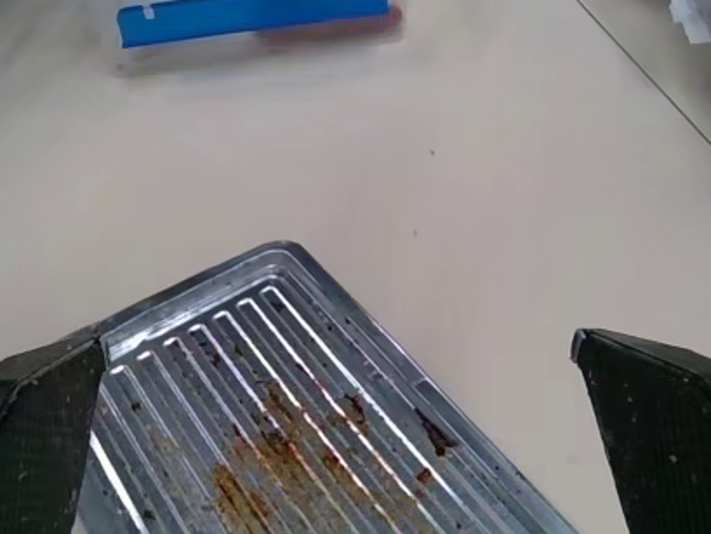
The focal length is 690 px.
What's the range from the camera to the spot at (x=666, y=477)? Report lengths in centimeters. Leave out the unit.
8

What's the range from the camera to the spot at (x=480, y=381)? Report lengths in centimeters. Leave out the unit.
28

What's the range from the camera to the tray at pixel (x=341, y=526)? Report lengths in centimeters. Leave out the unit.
24

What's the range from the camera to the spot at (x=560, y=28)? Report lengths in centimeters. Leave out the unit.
43

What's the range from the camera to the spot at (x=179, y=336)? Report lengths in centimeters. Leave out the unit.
29

